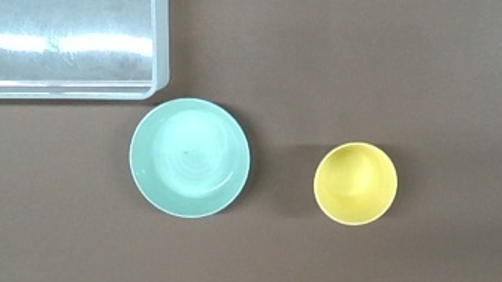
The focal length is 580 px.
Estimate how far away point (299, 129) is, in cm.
61.1
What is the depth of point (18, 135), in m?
0.615
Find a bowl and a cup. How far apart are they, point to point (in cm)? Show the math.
Bowl: pixel (188, 157), depth ≈ 61.7 cm
Cup: pixel (356, 182), depth ≈ 60.1 cm
Difference in the image plane ≈ 17.8 cm
Depth difference = 61.7 - 60.1 = 1.6 cm
Total distance = √(difference in the image plane² + depth difference²) = √(17.8² + 1.6²) = 17.9 cm
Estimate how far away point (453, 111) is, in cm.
60.4
